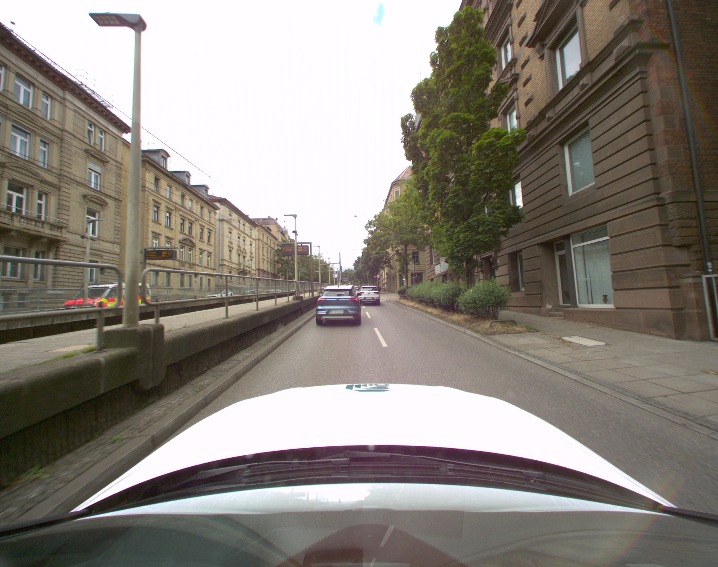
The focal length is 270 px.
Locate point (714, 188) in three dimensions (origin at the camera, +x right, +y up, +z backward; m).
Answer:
(8.35, 2.19, -6.40)

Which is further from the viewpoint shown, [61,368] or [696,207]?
[696,207]

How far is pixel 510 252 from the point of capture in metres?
12.5

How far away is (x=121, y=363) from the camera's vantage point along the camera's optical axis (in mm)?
2740

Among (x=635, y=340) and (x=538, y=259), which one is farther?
(x=538, y=259)

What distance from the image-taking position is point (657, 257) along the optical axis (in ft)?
20.9

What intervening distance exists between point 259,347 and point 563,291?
34.7 feet

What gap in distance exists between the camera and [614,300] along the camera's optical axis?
7416 mm

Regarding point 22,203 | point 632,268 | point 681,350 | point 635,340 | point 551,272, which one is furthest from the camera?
point 22,203

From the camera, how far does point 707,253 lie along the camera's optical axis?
20.2 feet

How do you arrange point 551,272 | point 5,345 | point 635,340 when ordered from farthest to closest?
1. point 551,272
2. point 635,340
3. point 5,345

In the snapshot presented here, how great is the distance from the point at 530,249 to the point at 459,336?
5645mm

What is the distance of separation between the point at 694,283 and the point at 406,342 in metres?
6.55

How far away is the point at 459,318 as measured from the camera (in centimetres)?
1001

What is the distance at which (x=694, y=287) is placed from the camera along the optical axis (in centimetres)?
599

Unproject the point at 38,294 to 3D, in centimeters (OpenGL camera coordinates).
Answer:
(-2194, -85, -1810)

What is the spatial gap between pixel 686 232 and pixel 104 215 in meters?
34.7

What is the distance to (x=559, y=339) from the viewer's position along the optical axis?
22.0ft

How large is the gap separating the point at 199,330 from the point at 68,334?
6.66 feet

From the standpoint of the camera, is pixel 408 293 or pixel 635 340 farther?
pixel 408 293

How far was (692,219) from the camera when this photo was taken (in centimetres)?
629

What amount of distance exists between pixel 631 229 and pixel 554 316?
387 centimetres

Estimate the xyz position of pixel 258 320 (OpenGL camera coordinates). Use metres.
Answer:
(-2.66, -0.96, -6.79)
